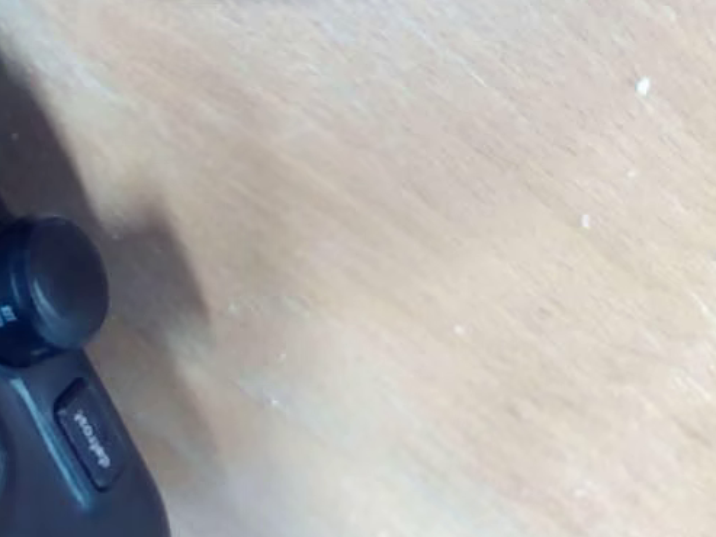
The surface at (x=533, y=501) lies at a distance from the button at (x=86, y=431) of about one hundred twenty-nine millimetres.
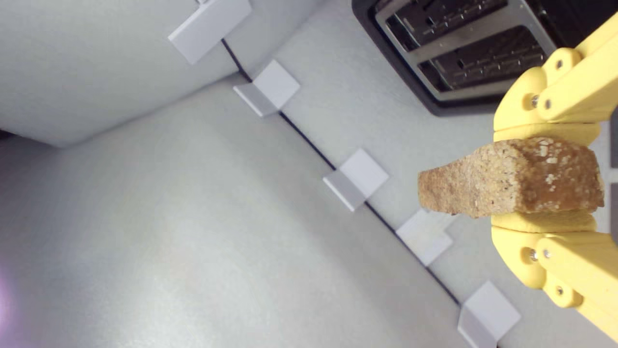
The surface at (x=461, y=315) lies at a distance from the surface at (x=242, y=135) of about four hundred sixty-two millimetres.
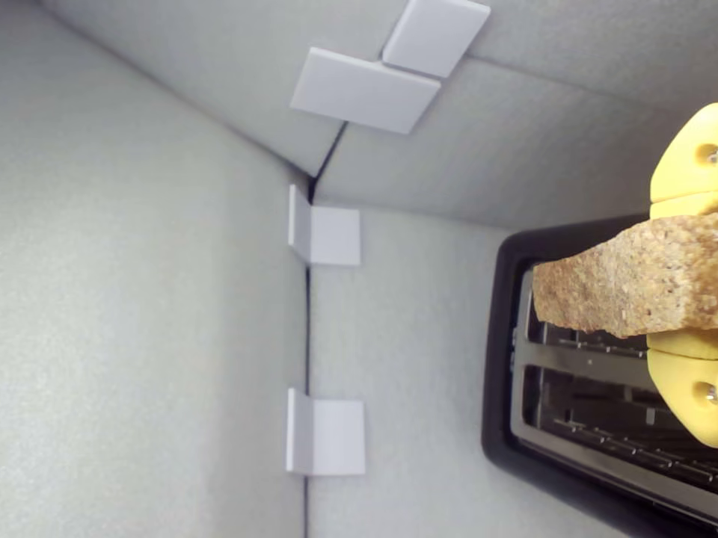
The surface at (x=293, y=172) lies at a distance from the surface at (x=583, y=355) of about three hundred sixty-eight millimetres.
